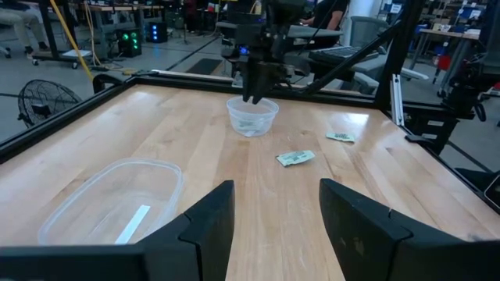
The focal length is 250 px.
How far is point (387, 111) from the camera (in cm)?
72.2
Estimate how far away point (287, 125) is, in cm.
58.1
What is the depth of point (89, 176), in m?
0.359
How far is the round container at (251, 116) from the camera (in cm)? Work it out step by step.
Actual size ≈ 8.8 cm
Edge pixels: (229, 115), (273, 119)
Size in pixels = √((273 − 229)² + (119 − 115)²) = 44 px
Depth = focal length × actual size ÷ size in pixels = 250 × 8.8 ÷ 44 = 50.0 cm
